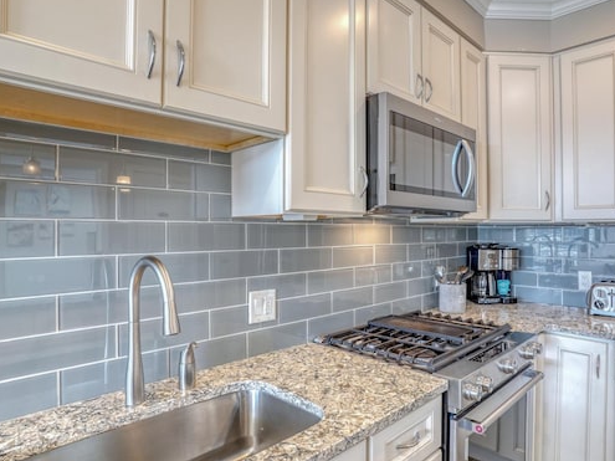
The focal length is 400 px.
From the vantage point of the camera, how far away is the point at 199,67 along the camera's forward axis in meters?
0.97

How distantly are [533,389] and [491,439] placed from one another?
1.78 ft

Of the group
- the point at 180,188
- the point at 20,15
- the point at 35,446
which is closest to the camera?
the point at 20,15

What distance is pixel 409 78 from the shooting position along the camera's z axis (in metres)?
1.60

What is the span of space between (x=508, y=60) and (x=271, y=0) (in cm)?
161

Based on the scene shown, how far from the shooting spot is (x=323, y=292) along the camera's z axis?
1668 millimetres

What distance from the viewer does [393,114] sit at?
1.38m

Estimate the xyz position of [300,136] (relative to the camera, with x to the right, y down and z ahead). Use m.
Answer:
(-0.02, -0.28, 1.19)

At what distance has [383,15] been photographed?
150 cm

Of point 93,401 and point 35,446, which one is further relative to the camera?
point 93,401

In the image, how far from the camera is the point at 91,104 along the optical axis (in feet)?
2.99

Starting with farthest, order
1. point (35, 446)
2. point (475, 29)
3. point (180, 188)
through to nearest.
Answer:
point (475, 29) → point (180, 188) → point (35, 446)

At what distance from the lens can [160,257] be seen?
1.21 metres

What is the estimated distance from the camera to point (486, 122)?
7.08 ft

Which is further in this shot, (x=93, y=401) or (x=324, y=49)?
(x=324, y=49)

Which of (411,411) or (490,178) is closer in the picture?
(411,411)

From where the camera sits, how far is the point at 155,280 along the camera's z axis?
1209 mm

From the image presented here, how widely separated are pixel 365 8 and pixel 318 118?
0.50m

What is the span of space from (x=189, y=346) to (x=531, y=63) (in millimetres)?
2230

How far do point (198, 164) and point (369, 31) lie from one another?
2.51 feet

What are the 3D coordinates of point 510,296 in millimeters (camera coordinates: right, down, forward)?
(1276, 414, 2451)

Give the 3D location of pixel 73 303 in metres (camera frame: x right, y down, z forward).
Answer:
(-0.59, 0.19, 1.07)

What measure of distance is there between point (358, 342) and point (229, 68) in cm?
105
